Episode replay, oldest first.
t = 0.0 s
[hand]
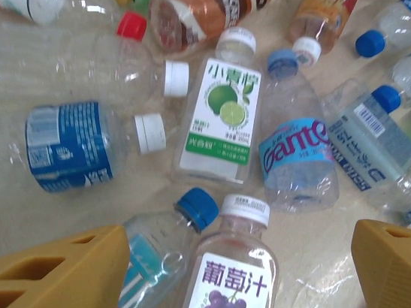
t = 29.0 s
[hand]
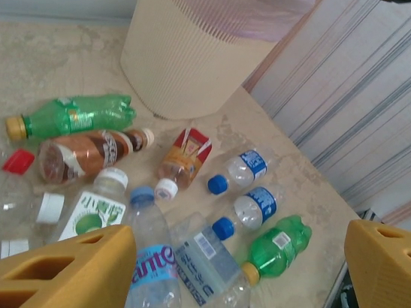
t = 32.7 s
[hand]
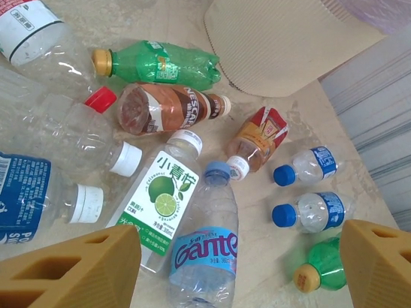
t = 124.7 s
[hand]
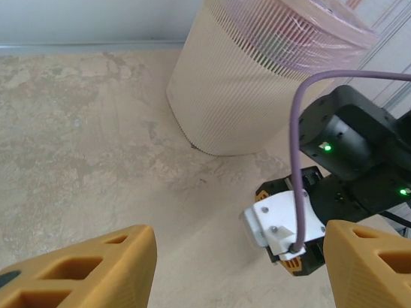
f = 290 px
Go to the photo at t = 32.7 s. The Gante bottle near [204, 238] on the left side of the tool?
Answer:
Yes.
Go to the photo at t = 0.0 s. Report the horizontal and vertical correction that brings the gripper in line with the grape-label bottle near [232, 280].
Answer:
Left 0.3 centimetres; down 11.2 centimetres.
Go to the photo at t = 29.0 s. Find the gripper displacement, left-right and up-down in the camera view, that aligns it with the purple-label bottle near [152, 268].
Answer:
Left 8.7 centimetres; down 19.1 centimetres.
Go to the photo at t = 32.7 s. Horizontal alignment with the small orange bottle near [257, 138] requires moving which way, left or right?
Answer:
Right.
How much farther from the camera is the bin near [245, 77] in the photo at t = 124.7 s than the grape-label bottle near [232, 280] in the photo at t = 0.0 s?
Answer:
22.1 centimetres.
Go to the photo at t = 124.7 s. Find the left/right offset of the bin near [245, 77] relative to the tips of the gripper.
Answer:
Right 1.2 centimetres.
